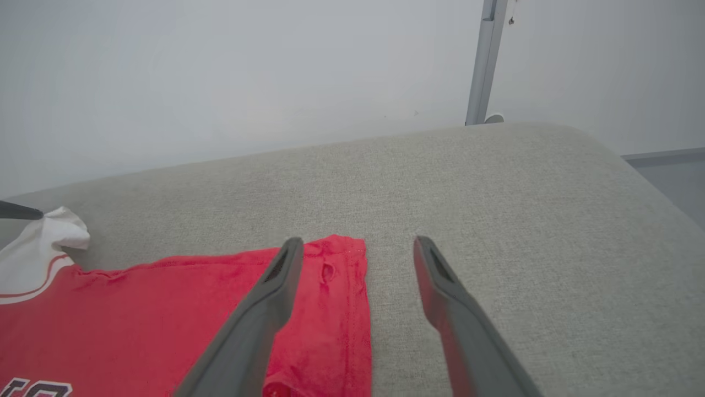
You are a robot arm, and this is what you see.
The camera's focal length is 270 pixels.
Q1. In terms of distance to the camera, which is greater: the pale wall at pixel (220, 82) or the spot at pixel (627, 269)?
A1. The pale wall at pixel (220, 82).

Q2. How far away does the spot at pixel (548, 112) sit from the point where this was shot in millimetres?
A2. 589 mm.

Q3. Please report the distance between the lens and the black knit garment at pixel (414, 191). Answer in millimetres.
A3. Not in this picture.

Q4. Give a pixel on the metal post, and its distance along the optical axis in millimetres.
A4. (484, 60), 502 mm

Q5. Which of the spot at pixel (574, 265) and the spot at pixel (294, 188) is at the front, depth-wise?
A5. The spot at pixel (574, 265).

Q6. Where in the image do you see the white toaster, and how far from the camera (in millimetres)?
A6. White toaster not found.

